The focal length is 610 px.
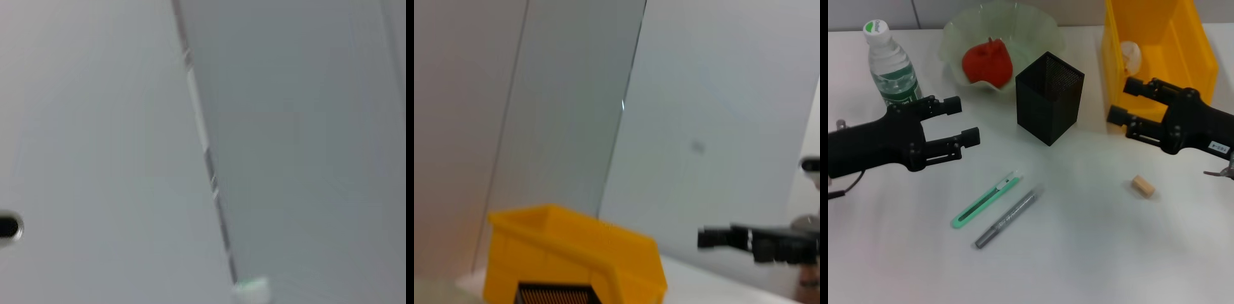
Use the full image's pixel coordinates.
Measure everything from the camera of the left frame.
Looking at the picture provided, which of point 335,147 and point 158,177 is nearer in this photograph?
point 335,147

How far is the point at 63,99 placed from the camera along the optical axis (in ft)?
2.87

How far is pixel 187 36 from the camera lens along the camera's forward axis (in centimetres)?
93.8

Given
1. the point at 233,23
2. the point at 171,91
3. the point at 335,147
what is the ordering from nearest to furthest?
the point at 335,147
the point at 233,23
the point at 171,91

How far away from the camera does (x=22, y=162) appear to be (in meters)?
0.85

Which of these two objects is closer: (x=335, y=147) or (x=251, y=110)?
(x=335, y=147)

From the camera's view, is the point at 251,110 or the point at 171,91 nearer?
the point at 251,110

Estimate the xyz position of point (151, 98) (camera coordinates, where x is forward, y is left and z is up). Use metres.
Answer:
(0.929, 0.078, 0.081)

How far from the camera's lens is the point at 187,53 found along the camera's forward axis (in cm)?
95.0

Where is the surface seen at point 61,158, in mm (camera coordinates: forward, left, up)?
(867, 198, -10)

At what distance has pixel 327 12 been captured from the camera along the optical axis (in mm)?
668

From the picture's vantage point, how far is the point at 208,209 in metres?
0.95

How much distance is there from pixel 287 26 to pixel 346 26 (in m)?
0.10

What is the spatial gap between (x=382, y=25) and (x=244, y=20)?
237mm

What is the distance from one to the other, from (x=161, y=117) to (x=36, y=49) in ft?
0.66

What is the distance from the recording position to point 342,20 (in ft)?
2.14

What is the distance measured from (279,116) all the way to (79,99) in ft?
0.96

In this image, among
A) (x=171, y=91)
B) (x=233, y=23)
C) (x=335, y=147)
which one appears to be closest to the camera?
(x=335, y=147)

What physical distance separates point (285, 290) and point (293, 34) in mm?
357

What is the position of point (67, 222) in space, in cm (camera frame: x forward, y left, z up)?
(86.3, 18.9, -9.9)

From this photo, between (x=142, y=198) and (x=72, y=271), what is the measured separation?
0.468 ft

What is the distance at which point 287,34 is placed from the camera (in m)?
0.73

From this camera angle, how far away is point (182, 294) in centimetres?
92.5
